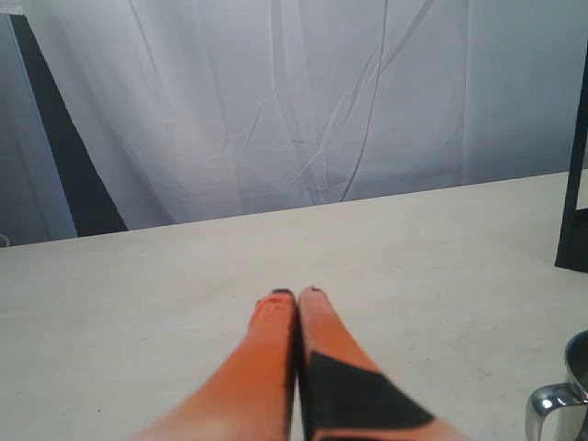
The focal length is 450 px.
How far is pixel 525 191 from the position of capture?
26.82 inches

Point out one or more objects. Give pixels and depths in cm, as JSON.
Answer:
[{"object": "dark strip", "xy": [69, 155], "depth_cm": 74.9}, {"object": "mug", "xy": [562, 400], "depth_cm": 25.0}]

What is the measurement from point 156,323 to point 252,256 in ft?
0.51

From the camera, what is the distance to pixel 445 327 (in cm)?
43.6

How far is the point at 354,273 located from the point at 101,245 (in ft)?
1.25

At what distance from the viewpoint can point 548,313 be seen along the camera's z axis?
1.442 feet

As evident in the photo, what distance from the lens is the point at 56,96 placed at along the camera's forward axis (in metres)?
0.70

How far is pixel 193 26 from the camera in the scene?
0.65 metres

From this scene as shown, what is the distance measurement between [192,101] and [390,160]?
339 mm

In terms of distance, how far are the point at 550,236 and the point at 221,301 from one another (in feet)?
1.33

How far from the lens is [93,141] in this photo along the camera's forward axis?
730 millimetres

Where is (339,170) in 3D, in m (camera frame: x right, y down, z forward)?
(0.081, -0.051, 0.775)

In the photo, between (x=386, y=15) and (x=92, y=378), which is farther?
(x=386, y=15)

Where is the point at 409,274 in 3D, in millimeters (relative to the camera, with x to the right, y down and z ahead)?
(134, 85, 518)

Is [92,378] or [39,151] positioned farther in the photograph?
[39,151]

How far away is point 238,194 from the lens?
78.5 cm

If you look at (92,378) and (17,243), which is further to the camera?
(17,243)

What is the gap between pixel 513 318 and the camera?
438 mm
